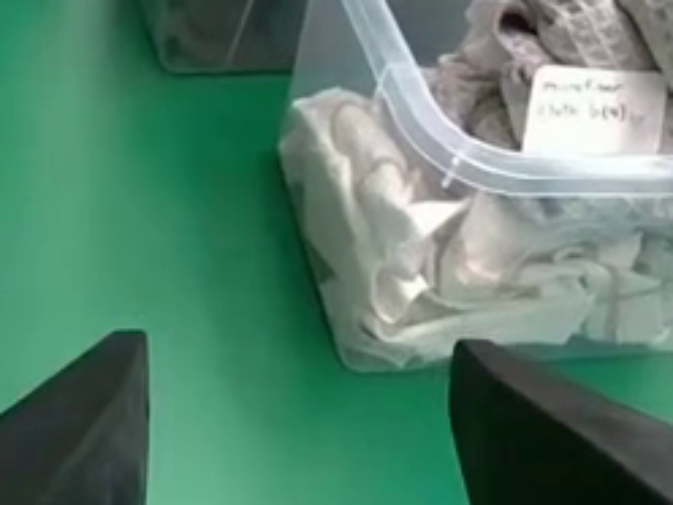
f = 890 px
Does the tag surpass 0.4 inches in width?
Yep.

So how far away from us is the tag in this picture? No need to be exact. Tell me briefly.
Close to 9 inches.

